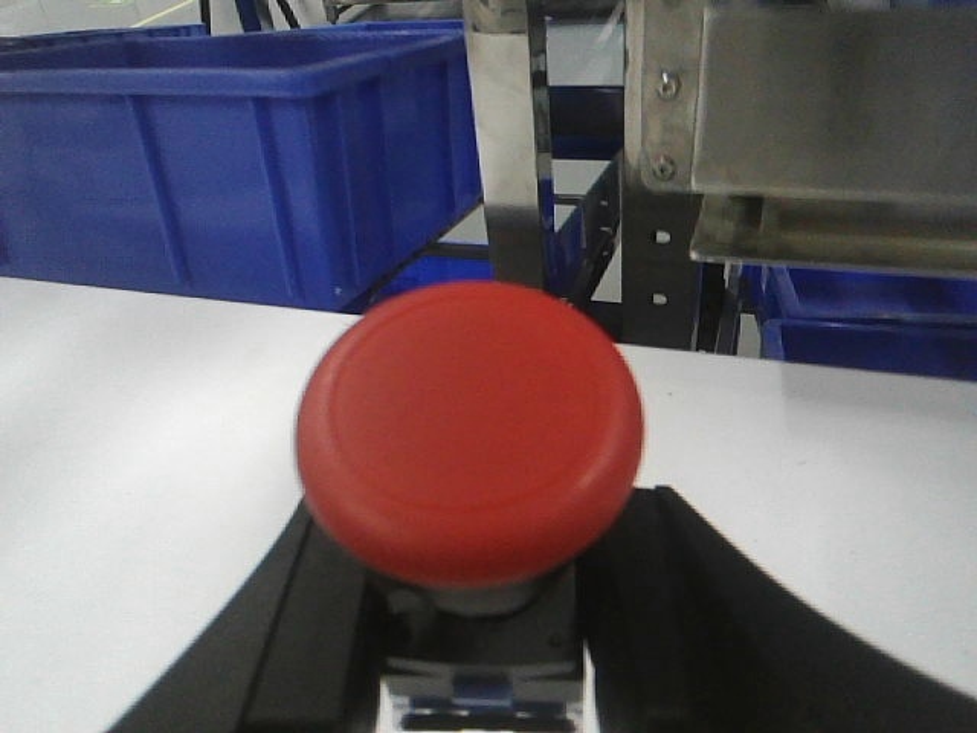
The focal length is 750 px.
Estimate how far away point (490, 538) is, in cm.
7.0
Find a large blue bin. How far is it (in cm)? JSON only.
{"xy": [263, 167], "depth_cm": 50.3}
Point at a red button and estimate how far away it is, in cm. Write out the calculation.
Location: (469, 420)
Edge pixels: (298, 435), (641, 435)
Apparent span = 641 - 298 = 343 px
Actual span ≈ 3.6 cm
Distance = focal length * actual span / apparent span = 750 * 3.6 / 343 = 7.9 cm
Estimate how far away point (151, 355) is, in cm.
45.2
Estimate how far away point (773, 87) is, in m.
0.282
